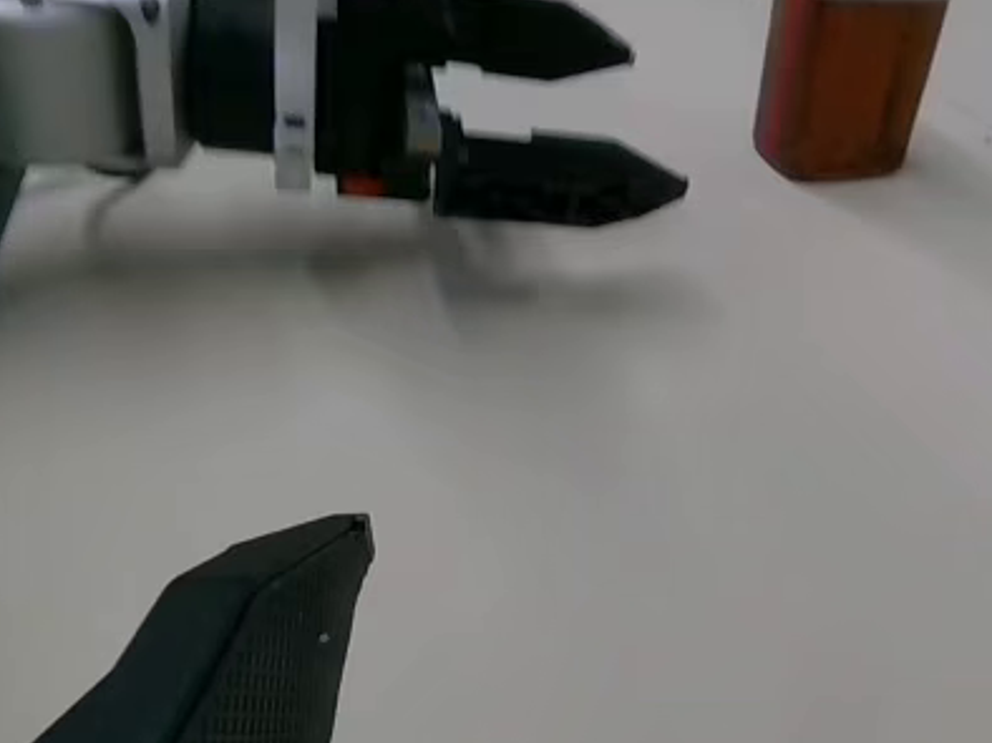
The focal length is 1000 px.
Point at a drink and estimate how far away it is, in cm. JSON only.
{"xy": [847, 59], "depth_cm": 36.8}
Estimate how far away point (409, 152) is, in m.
0.283
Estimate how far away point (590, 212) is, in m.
0.302
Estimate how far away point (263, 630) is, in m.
0.074
